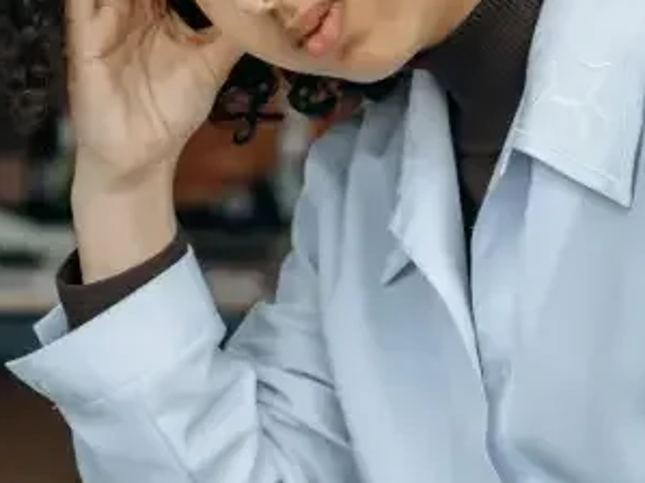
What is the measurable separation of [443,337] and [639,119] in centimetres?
20

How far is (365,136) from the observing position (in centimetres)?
145

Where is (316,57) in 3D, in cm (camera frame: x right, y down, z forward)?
(0, -10, 127)

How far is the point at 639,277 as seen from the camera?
1229 millimetres

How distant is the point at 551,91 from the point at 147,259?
274 mm

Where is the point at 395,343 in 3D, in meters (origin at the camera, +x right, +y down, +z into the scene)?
(0.04, 0.06, 1.39)

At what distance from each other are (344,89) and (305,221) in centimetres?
8

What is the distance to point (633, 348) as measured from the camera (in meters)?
1.23

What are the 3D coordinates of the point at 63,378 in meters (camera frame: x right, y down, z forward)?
(-0.14, 0.08, 1.35)

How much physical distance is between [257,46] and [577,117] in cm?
17

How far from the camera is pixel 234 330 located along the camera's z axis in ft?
4.94

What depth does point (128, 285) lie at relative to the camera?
137 centimetres

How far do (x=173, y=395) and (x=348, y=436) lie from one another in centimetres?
13

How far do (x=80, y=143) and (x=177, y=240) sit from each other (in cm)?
8

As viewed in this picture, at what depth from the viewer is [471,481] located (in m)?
1.33

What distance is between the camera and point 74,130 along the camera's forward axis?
57.4 inches

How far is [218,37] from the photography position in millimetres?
1457

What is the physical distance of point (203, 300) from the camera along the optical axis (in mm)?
1378

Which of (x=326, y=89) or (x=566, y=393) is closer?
(x=566, y=393)
